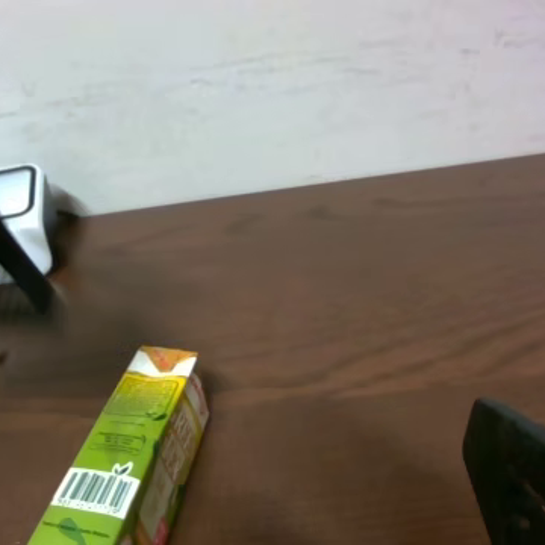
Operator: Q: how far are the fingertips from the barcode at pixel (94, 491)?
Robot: About 14.7 centimetres
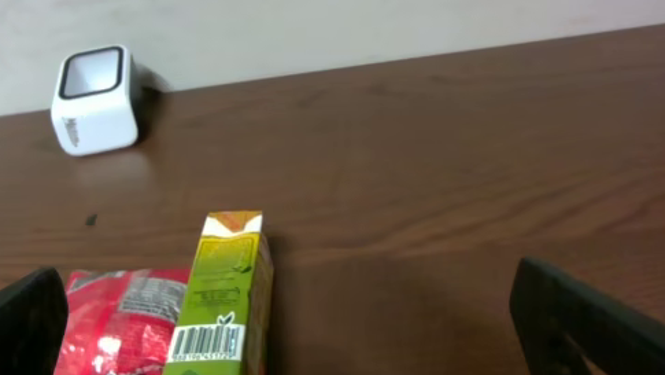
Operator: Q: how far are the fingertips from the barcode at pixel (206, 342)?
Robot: About 14.0 centimetres
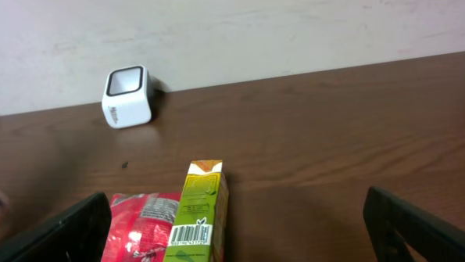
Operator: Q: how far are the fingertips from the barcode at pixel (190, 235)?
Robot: About 14.0 centimetres
